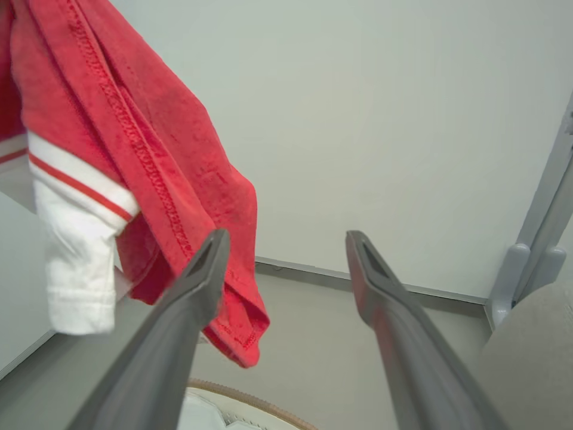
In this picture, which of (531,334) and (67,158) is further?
(531,334)

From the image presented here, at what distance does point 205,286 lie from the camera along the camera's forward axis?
0.281ft

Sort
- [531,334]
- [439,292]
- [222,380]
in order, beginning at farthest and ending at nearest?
[439,292], [222,380], [531,334]

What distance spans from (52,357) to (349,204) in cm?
77.6

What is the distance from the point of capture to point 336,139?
24.89 inches

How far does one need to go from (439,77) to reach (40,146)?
601 millimetres

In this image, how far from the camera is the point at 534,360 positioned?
336mm

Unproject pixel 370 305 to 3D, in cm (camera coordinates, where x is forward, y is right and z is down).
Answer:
(8.5, 2.4, 2.6)

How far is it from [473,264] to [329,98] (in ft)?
1.597

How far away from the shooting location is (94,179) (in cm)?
12.7

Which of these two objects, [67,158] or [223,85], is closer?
[67,158]

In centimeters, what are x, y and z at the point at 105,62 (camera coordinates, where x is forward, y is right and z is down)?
(12.6, -8.2, -6.9)

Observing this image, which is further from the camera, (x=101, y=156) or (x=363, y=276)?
(x=101, y=156)

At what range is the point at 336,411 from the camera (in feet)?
1.797

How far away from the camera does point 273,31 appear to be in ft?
1.868

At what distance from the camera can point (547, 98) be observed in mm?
497

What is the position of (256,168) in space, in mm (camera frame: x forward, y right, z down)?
(721, -73, -114)

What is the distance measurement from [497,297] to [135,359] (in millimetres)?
803

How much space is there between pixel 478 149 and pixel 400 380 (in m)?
0.625

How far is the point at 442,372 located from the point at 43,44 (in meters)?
0.183

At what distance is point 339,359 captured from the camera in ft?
2.109

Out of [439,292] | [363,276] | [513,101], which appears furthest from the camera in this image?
[439,292]

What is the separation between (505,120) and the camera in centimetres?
53.0
